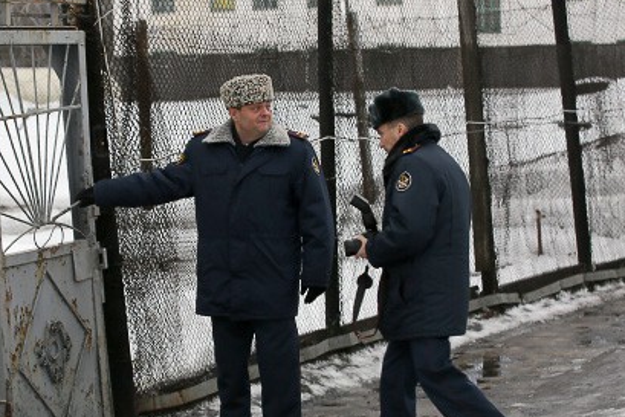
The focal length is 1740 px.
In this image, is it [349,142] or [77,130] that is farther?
[349,142]

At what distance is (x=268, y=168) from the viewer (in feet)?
25.8

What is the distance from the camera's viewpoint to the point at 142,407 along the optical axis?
352 inches

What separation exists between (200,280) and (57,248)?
2.26ft

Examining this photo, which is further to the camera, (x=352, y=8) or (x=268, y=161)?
(x=352, y=8)

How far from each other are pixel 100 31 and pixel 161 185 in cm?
95

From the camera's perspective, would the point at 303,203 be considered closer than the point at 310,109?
Yes

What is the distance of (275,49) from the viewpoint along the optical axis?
414 inches

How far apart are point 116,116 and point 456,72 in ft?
15.8

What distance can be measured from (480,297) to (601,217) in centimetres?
286

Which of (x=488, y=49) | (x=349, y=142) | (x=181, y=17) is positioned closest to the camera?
(x=181, y=17)

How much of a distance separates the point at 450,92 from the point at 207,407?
4.36m

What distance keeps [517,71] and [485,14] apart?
691mm

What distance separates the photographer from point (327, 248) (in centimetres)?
781

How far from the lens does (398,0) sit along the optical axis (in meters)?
12.3

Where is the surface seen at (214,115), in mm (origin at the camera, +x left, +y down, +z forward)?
(553, -528, 9840)

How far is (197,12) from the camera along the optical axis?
378 inches

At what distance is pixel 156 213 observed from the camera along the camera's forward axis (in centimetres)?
922

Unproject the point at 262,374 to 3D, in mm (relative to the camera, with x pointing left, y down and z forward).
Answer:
(232, 766, 8010)

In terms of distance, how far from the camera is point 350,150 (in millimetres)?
11427

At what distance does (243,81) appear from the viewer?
25.7ft

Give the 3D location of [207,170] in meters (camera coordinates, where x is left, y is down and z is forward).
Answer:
(0.48, -0.17, 7.96)

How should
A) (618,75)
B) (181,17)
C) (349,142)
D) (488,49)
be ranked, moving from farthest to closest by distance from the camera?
(618,75), (488,49), (349,142), (181,17)
